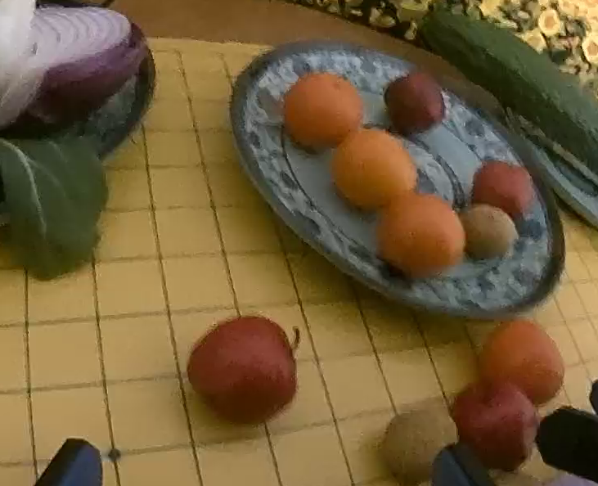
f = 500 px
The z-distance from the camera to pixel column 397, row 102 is 24cm.
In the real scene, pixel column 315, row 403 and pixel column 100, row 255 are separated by 9cm, point to point.
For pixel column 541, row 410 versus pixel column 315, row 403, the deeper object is pixel column 541, row 410.
